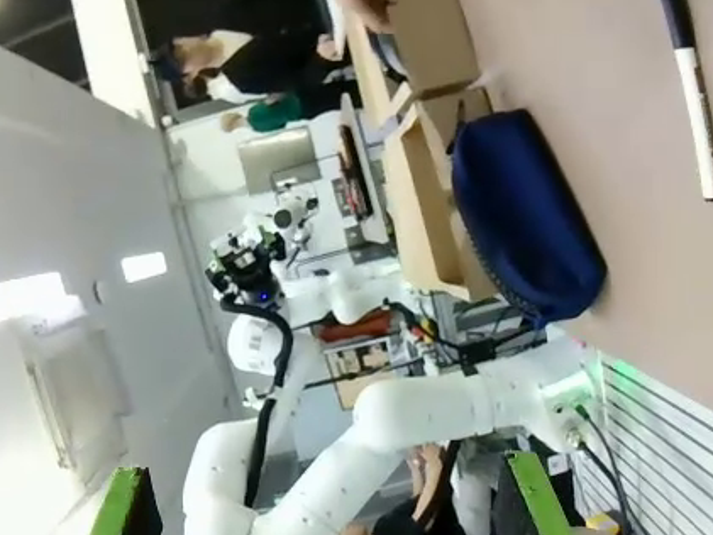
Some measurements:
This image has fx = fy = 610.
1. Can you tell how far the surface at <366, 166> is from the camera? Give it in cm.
About 234.4cm from the camera.
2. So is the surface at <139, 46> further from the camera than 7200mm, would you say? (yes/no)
No
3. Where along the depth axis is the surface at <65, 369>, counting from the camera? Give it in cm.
That's 289.3cm.
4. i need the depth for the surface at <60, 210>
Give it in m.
Estimated at 3.332m.
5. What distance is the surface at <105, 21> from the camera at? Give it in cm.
The camera is 501.2cm from the surface at <105, 21>.
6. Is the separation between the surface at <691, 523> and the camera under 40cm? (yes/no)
No
